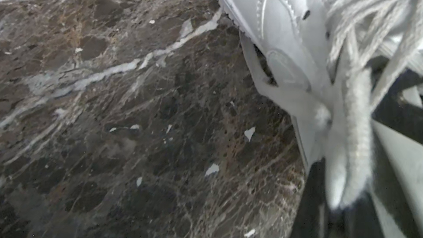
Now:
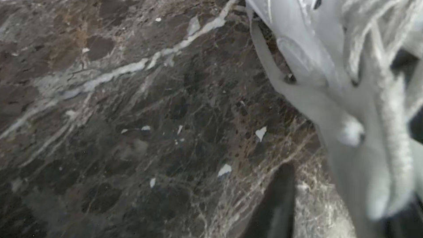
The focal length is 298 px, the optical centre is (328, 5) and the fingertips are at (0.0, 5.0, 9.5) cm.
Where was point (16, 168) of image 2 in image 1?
[1, 165]
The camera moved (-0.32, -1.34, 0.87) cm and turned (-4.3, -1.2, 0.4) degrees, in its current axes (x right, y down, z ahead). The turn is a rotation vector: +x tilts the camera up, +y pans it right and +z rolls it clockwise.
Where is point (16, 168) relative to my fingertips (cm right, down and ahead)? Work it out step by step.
In image 1: (1, 165)
Lens distortion: small
With the camera's turn undone = (1, 165) rotated by (4.3, 1.2, -0.4) degrees = (27, 136)
Disparity in y = 136 - 168 = -32 px
Pixels from centre = 136 - 5 = 131 px
Depth = (focal length * move down - pixels from centre * move ahead) / disparity = (298 * (-1.34) - 131 * 0.87) / (-32) = (-399.32 - 113.97) / (-32) = -513.29 / (-32) = 16.0 cm
Right of the camera: about -16.8 cm
Down from the camera: about 8.2 cm
From the fingertips = (right, down, depth) - fingertips = (-16.8, 8.2, 16.0) - (0.0, 5.0, 9.5) = (-16.8, 3.2, 6.5) cm
Would closing now pinch that exact spot? no
